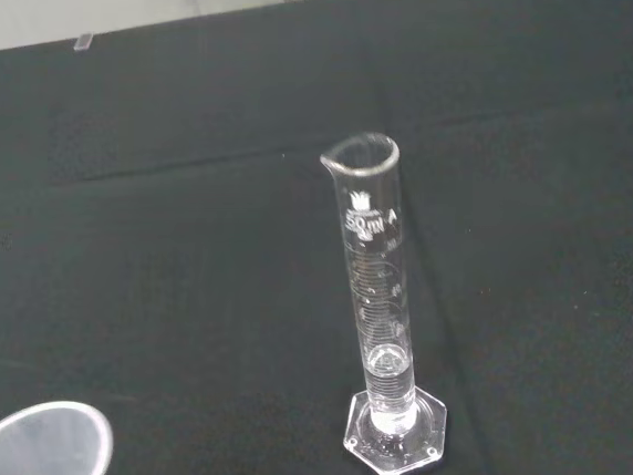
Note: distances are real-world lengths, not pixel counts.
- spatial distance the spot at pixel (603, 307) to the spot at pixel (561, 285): 3.1 cm
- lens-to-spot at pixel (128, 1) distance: 171.6 cm
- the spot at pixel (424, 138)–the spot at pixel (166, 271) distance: 25.8 cm
